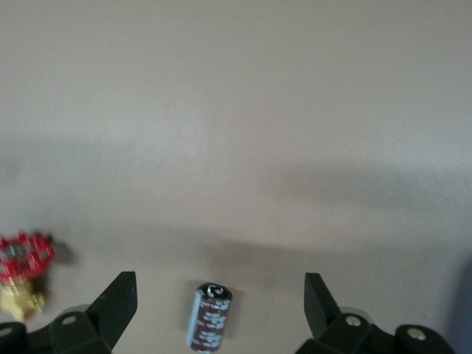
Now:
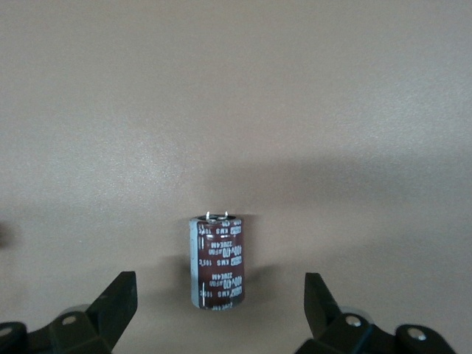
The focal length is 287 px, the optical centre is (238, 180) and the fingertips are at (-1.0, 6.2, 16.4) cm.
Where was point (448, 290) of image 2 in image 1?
out of view
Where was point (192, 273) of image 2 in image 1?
[190, 323]
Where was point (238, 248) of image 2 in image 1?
[223, 318]
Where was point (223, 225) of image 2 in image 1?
[217, 303]
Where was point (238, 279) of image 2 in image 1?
[219, 336]
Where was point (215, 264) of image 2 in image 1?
[206, 325]
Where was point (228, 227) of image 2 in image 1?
[220, 305]
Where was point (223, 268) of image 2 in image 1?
[210, 329]
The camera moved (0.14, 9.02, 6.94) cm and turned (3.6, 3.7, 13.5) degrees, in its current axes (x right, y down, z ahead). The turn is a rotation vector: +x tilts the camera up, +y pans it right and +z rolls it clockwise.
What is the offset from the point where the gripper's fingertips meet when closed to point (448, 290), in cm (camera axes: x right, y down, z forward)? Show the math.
Same point in image 1: out of view, so can't triangulate
Depth ≈ 17.3 cm
Right of the camera ≈ 12.8 cm
Down from the camera ≈ 6.7 cm
Offset = (right, down, depth) − fingertips = (12.8, 6.7, 17.3) − (-1.0, 6.2, 16.4) = (13.8, 0.5, 0.9) cm
Would closing now pinch that exact spot? no
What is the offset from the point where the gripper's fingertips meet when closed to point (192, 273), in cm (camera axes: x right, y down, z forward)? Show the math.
Same point in image 1: (190, 323)
Lens distortion: small
Without the rotation = (190, 323) rotated by (-3.6, -3.7, -13.5) degrees = (208, 358)
Disparity in y = 358 − 273 = 85 px
Pixels from centre = 358 − 180 = 178 px
Depth = (focal length × move down − pixels from centre × move ahead) ÷ disparity = (287 × 9.02 − 178 × 6.94) ÷ 85 = (2588.74 − 1235.32) ÷ 85 = 1353.42 ÷ 85 = 15.9 cm
Right of the camera = (x − centre x) × depth ÷ focal length = (192 − 238) × 15.9 ÷ 287 = -2.5 cm
Down from the camera = (y − centre y) × depth ÷ focal length = (273 − 180) × 15.9 ÷ 287 = 5.2 cm
Offset = (right, down, depth) − fingertips = (-2.5, 5.2, 15.9) − (-1.0, 6.2, 16.4) = (-1.5, -1.0, -0.5) cm
Would closing now pinch that exact spot? maybe
